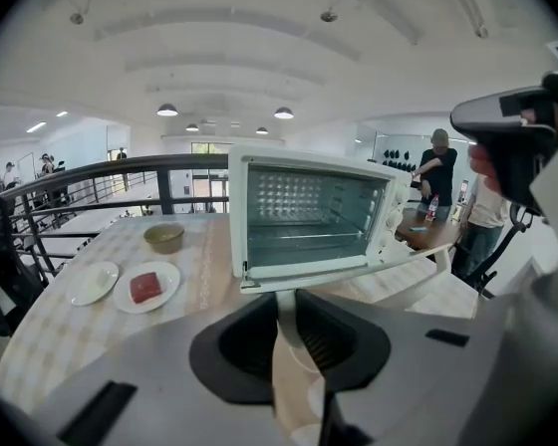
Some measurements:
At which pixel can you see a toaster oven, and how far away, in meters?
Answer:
(239,220), 0.24 metres
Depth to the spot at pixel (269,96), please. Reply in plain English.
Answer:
Looks like 4.07 metres.
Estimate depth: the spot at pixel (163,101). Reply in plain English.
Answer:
It's about 3.48 metres away.
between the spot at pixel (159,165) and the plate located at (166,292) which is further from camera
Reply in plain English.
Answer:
It's the spot at pixel (159,165).
